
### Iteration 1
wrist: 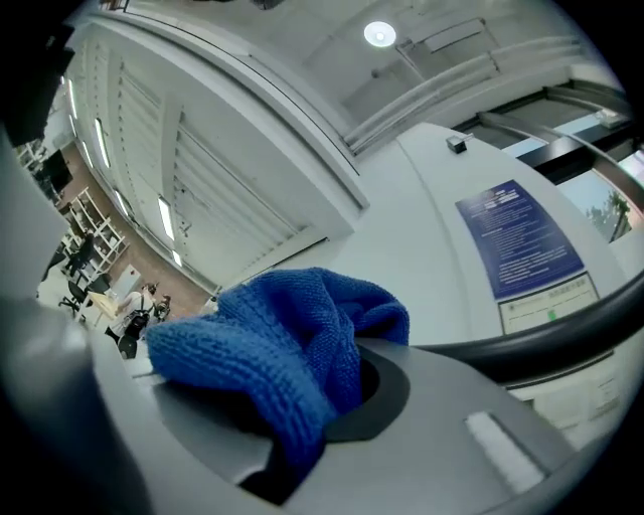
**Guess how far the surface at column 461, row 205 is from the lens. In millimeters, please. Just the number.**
488


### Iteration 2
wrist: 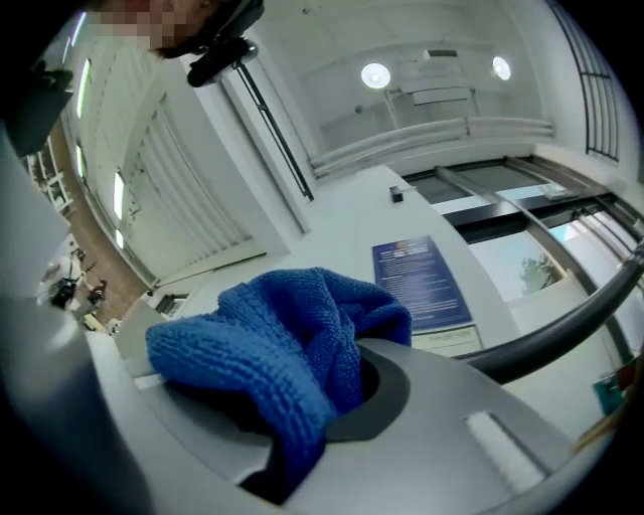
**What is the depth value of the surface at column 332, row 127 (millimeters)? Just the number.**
2535

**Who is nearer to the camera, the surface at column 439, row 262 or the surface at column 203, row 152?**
surface at column 439, row 262

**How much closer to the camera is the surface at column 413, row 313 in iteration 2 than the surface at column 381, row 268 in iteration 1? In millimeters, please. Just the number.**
228


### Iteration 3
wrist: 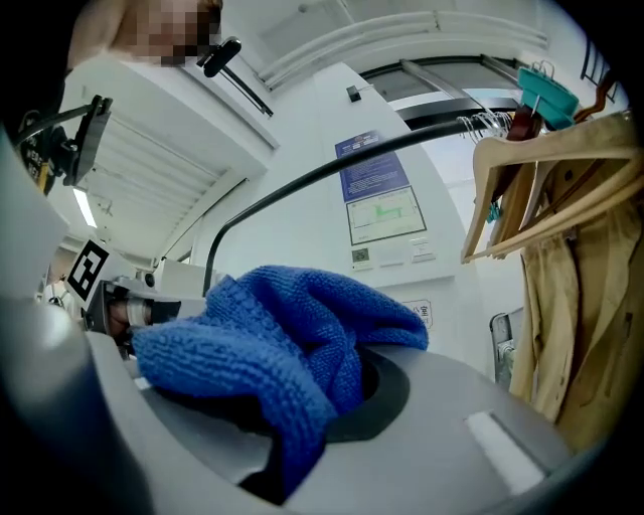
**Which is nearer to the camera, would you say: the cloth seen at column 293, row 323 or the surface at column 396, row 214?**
cloth seen at column 293, row 323

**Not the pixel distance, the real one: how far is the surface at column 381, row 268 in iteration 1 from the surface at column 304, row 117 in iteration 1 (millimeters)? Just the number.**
1157

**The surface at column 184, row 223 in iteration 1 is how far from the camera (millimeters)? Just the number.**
1805

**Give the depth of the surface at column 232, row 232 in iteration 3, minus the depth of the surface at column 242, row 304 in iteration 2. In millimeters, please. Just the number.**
1101

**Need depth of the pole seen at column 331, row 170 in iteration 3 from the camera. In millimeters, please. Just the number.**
275

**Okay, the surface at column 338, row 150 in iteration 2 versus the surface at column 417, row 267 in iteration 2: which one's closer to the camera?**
surface at column 417, row 267 in iteration 2

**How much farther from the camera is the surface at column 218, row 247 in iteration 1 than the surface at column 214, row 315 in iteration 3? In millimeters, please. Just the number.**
2467

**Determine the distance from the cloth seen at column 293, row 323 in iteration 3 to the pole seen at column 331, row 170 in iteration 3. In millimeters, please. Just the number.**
283

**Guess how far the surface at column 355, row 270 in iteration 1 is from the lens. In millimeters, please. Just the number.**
780

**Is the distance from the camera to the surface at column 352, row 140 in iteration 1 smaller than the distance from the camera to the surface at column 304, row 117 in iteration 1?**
No.

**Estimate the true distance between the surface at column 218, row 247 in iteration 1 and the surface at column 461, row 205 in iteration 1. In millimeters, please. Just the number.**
3237

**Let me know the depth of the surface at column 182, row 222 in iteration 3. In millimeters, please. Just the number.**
1983

